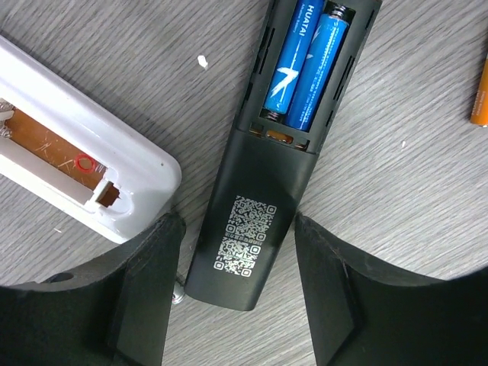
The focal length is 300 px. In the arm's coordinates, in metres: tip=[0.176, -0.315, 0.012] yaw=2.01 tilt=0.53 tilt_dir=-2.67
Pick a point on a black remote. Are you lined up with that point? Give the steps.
Black remote: at (252, 190)
Going straight down, the gripper lands at: (238, 221)
Offset right in the picture ≈ 0.007 m
Offset up in the picture ≈ 0.021 m
Picture right, in the arm's axes = (cos(yaw), sin(yaw)) = (cos(2.01), sin(2.01)) = (-0.425, 0.905)
Picture up, in the arm's axes = (-sin(yaw), cos(yaw)) = (-0.905, -0.425)
Move = offset right × picture right + offset up × picture up = 0.007 × (-0.425, 0.905) + 0.021 × (-0.905, -0.425) = (-0.022, -0.003) m
New position = tip + move = (0.176, -0.315) + (-0.022, -0.003) = (0.154, -0.318) m
Length of the move = √((-0.022)² + (-0.003)²) = 0.022 m
Lined up (within 0.02 m)? 0.022 ≥ 0.02, so no
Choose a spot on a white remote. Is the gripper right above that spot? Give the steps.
White remote: at (84, 171)
Going straight down, the gripper lands at: (238, 221)
Offset right in the picture ≈ -0.069 m
Offset up in the picture ≈ 0.028 m
Picture right, in the arm's axes = (cos(yaw), sin(yaw)) = (cos(2.01), sin(2.01)) = (-0.425, 0.905)
Picture up, in the arm's axes = (-sin(yaw), cos(yaw)) = (-0.905, -0.425)
Move = offset right × picture right + offset up × picture up = -0.069 × (-0.425, 0.905) + 0.028 × (-0.905, -0.425) = (0.004, -0.074) m
New position = tip + move = (0.176, -0.315) + (0.004, -0.074) = (0.180, -0.389) m
Length of the move = √(0.004² + (-0.074)²) = 0.074 m
Lined up (within 0.02 m)? 0.074 ≥ 0.02, so no
